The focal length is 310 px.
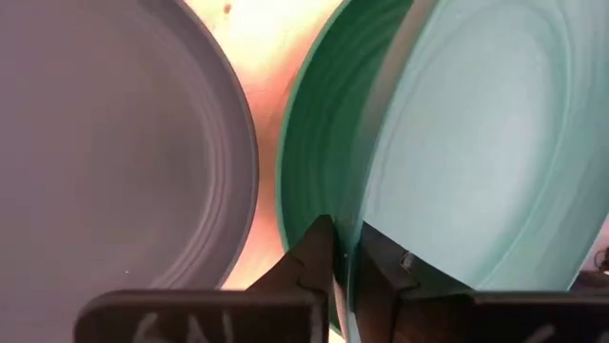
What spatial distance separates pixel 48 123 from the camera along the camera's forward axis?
139mm

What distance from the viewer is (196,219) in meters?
0.17

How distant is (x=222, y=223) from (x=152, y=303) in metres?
0.15

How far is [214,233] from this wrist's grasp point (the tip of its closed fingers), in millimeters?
93

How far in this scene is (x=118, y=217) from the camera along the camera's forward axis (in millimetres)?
156

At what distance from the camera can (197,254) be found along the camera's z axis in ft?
0.57

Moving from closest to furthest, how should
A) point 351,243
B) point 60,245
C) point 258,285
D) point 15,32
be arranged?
1. point 258,285
2. point 351,243
3. point 15,32
4. point 60,245

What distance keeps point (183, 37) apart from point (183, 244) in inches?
4.29

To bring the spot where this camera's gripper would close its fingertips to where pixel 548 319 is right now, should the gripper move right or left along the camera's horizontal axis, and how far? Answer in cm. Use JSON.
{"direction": "right", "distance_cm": 1.7}

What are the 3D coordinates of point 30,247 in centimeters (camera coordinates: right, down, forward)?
(-13.2, 3.5, 14.6)

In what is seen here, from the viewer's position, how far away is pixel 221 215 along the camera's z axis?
0.576ft

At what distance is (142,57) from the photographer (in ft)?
0.48

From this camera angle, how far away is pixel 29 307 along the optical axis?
150 millimetres

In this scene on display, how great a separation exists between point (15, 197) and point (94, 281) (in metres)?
0.05

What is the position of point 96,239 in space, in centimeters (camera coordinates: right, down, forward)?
(-10.7, 3.4, 15.5)

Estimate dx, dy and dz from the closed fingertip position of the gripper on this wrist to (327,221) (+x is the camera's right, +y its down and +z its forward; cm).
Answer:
(-0.4, -0.3, -1.1)

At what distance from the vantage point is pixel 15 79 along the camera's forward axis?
132 millimetres

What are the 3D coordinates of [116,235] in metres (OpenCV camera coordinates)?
(-0.098, 0.032, 0.158)

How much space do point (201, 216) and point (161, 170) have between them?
0.03 m

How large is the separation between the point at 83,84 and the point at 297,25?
0.11 m

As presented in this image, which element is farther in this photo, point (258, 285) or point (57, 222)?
point (57, 222)

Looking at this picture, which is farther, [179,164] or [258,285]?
[179,164]

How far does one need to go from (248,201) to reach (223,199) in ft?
0.05

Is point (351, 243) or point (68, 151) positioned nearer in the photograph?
point (351, 243)

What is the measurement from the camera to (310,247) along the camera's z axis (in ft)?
0.25

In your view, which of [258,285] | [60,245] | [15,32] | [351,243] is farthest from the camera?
[60,245]

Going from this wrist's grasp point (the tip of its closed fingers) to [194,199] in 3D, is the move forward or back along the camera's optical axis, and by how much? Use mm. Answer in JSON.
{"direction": "forward", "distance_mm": 59}
